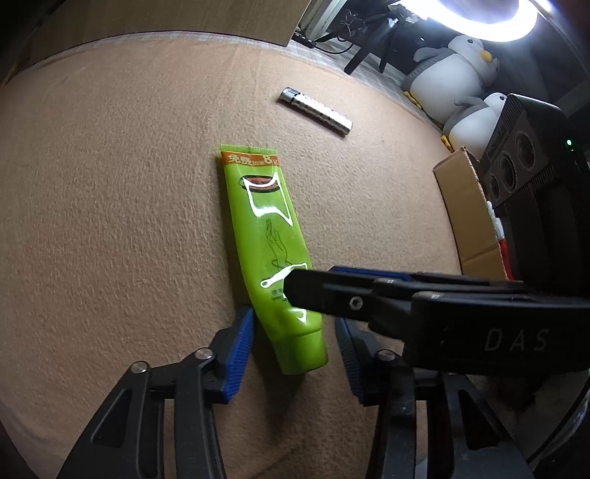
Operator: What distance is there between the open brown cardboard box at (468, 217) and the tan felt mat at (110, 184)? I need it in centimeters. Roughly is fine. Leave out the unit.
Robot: 37
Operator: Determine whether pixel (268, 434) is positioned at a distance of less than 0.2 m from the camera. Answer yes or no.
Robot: Yes
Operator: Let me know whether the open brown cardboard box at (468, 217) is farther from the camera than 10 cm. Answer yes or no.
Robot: Yes
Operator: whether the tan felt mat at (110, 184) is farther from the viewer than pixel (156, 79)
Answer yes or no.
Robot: No
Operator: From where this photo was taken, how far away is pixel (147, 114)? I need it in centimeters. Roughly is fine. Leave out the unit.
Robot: 13
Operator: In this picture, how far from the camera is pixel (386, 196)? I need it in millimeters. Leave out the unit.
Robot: 211
